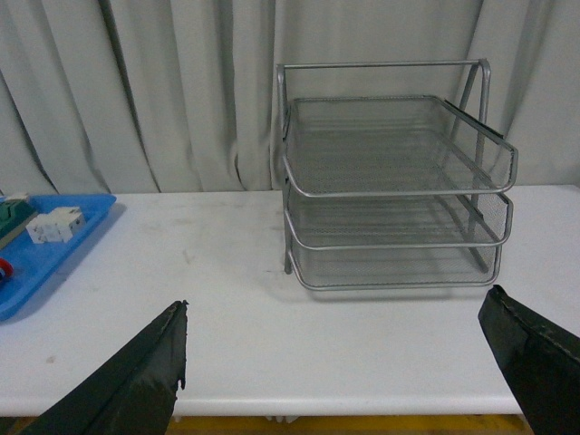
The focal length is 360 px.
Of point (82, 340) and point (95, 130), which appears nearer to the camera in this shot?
point (82, 340)

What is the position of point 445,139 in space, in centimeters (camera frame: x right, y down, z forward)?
(28.5, -15.2, 66.0)

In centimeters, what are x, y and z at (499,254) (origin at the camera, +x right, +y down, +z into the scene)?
(24.6, 3.8, 42.1)

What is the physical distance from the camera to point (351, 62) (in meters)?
0.605

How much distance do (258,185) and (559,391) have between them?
27.34 inches

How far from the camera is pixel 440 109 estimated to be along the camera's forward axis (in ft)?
2.132

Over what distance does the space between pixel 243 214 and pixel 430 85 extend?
1.334 ft

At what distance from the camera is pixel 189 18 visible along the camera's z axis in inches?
22.31

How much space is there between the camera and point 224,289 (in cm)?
50.9

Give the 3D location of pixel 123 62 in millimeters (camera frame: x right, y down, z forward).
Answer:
(-290, -278, 622)

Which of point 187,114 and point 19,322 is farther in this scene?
point 187,114

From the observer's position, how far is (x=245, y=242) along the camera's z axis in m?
0.606

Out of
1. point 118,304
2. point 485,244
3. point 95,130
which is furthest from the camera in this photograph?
point 95,130

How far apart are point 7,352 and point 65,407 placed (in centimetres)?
48.3

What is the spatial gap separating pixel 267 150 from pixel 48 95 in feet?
1.317

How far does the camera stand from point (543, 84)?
61.5 cm

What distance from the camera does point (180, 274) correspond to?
541mm

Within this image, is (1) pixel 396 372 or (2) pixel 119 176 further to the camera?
(2) pixel 119 176

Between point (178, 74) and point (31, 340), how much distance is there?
18.18 inches

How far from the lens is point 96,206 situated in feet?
2.287

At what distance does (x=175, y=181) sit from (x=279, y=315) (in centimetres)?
41.8

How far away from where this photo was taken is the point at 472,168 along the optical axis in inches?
19.68

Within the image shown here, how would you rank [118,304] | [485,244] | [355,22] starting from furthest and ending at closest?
[355,22] > [118,304] > [485,244]
